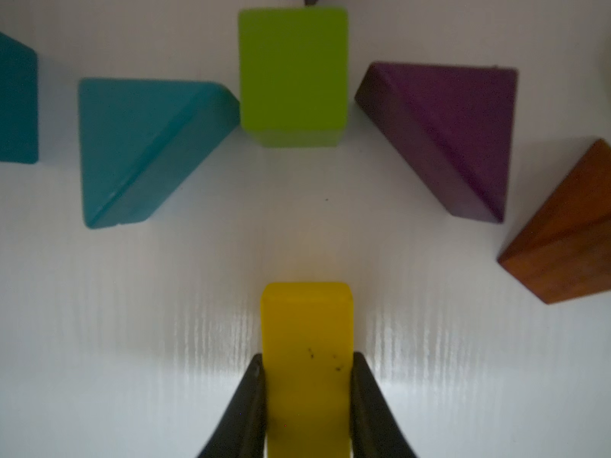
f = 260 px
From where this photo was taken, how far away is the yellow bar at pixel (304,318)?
around 8.3cm
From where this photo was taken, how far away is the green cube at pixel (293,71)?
around 7.3cm
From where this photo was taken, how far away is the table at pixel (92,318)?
around 10.9cm
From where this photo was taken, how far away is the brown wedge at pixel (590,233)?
around 8.2cm
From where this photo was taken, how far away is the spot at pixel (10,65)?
around 8.9cm
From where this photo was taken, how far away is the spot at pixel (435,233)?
around 10.8cm
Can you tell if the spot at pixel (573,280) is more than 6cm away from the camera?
yes
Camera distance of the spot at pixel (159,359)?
around 11.3cm
